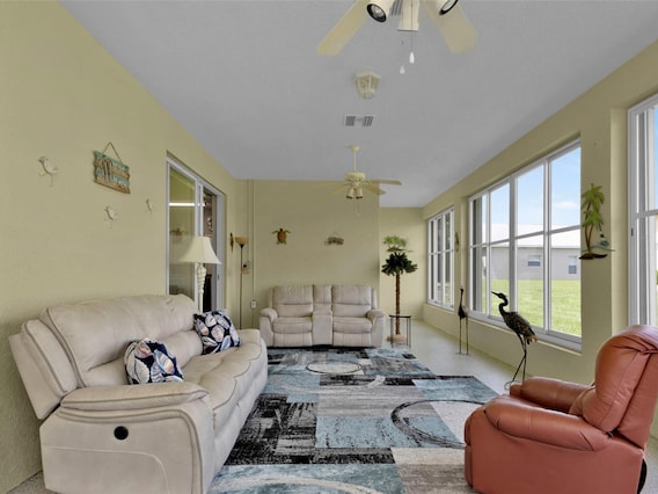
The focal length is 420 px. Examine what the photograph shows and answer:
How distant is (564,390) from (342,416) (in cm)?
165

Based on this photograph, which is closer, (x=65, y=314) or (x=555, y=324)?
(x=65, y=314)

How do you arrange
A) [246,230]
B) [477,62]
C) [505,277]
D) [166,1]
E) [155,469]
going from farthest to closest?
[246,230]
[505,277]
[477,62]
[166,1]
[155,469]

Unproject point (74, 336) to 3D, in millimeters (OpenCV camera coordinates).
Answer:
(-1295, 457, 2124)

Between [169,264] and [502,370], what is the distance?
13.0 ft

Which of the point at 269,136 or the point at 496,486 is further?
the point at 269,136

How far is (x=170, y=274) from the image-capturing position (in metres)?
4.53

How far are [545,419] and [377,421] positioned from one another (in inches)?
58.9

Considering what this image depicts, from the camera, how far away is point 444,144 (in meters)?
5.18

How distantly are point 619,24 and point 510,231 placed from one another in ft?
10.4

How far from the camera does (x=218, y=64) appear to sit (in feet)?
10.5

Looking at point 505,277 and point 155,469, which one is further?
point 505,277

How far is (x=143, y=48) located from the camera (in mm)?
2991

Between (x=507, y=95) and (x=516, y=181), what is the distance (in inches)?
76.2

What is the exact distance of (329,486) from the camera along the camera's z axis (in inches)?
89.0

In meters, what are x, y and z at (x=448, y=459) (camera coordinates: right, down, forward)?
(0.74, 1.31, 2.59)

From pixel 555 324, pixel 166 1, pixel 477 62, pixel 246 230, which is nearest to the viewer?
pixel 166 1

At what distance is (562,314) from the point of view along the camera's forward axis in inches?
174

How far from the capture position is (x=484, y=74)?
3347mm

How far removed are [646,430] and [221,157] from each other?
5432 millimetres

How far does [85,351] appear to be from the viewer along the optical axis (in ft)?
7.03

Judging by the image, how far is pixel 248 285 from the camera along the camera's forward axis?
7351 millimetres

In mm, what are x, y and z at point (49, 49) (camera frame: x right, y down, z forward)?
(-1661, -1172, 2474)
